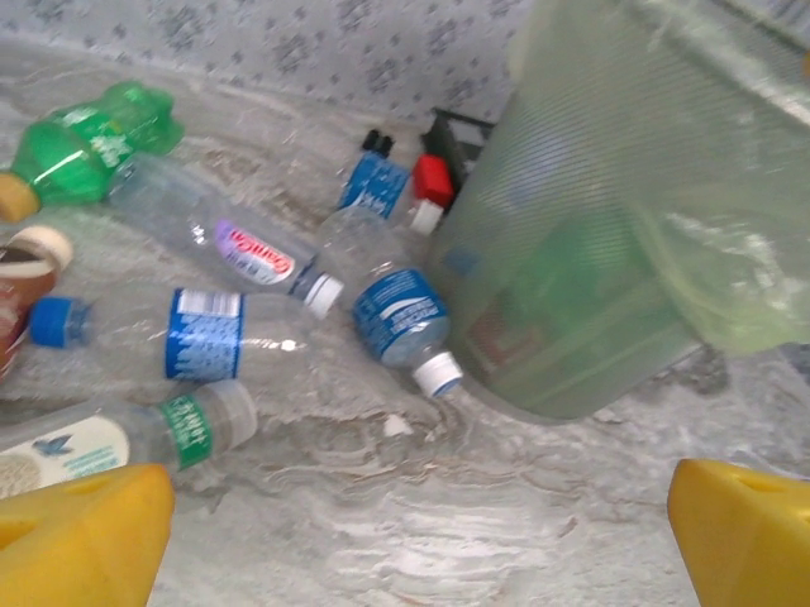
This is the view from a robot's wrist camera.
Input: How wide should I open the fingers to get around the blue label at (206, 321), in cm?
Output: about 4.0cm
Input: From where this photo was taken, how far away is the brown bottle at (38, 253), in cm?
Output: about 30.3cm
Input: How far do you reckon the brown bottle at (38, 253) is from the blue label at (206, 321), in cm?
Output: about 11.7cm
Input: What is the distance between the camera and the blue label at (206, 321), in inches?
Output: about 11.5in
